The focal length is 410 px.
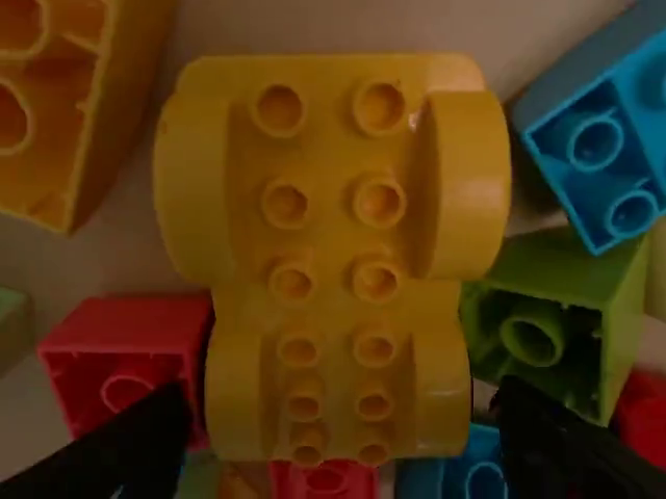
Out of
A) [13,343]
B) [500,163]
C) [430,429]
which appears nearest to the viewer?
[500,163]

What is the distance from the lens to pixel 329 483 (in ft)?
0.40

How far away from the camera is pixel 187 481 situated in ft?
0.40

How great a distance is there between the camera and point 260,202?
70 millimetres

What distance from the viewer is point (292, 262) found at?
7.4 centimetres

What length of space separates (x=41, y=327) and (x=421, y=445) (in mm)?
106

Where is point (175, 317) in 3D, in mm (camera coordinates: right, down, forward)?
(-37, 14, 91)

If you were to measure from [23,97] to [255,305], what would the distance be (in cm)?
5.0

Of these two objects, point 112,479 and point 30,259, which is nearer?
point 112,479

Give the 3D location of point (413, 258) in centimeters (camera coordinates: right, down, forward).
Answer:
(1.3, 0.1, 7.6)

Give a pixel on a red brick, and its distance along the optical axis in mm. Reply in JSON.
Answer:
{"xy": [136, 327], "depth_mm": 88}

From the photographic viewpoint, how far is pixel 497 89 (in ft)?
0.28

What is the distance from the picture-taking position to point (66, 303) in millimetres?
108

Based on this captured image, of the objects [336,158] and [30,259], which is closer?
[336,158]

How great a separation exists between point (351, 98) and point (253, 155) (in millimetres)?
19

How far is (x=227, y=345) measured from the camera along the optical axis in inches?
3.15

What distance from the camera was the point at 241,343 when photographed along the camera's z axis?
8.0 centimetres
